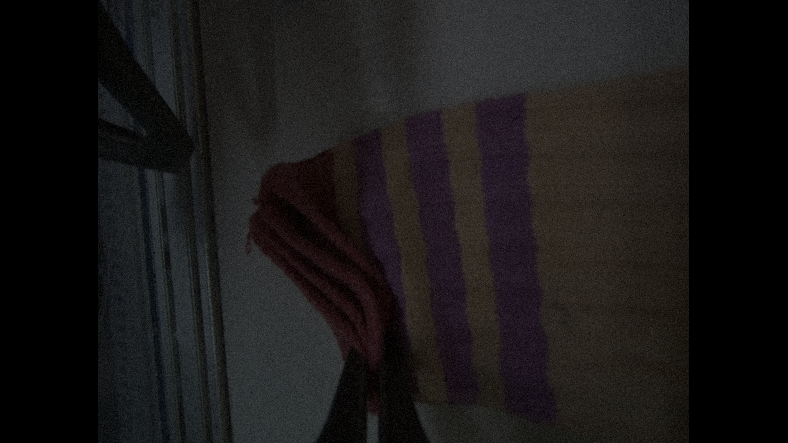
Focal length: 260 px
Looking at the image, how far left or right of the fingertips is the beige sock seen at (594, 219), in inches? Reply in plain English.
Just about 2.2 inches right.

